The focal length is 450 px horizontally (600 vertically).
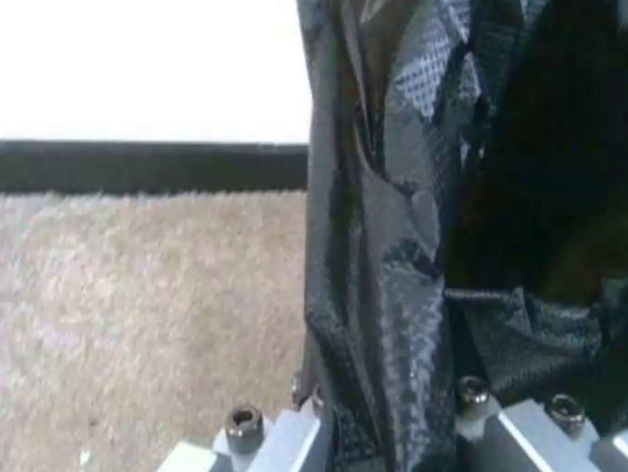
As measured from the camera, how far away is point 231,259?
50.2 centimetres

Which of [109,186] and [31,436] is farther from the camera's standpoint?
[109,186]

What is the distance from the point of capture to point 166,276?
47.9cm

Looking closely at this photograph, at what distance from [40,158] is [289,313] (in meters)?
0.28

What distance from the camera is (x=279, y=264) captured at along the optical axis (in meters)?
0.51

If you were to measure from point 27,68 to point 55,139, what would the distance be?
6.3 centimetres

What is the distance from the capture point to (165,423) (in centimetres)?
40.7

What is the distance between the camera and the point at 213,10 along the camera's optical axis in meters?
0.42

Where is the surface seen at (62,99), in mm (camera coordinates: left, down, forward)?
(243, -99, 455)

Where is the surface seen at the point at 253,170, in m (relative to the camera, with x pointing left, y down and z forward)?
(0.069, -0.057, 0.537)

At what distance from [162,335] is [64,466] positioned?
11.4cm

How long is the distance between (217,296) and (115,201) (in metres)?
0.14

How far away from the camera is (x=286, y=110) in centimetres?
50.5

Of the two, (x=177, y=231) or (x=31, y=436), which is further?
(x=177, y=231)

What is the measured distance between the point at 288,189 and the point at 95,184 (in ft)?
0.70

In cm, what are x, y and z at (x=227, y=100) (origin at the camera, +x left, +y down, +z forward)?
(8.9, -10.6, 48.6)

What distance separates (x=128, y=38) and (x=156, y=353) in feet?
0.72

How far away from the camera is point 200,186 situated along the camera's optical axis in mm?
533

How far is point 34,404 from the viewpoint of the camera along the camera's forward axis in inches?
15.72

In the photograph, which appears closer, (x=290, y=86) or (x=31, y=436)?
(x=31, y=436)

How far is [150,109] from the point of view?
1.567ft
